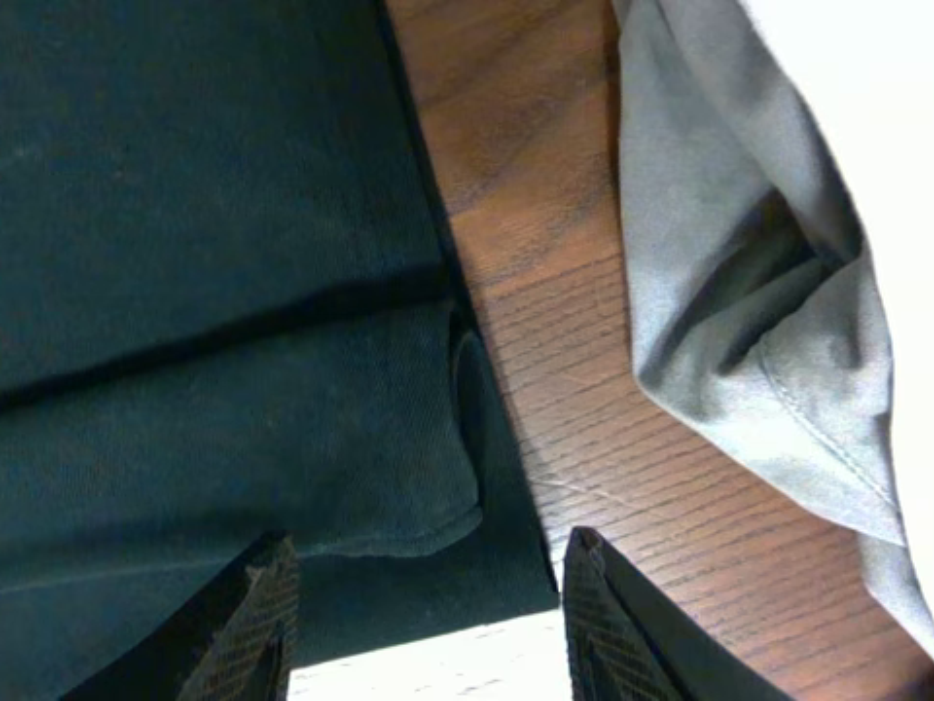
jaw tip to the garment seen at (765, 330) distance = 3.5 in
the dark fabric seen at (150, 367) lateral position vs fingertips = 3.0 in left
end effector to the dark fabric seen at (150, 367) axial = 3.2 in
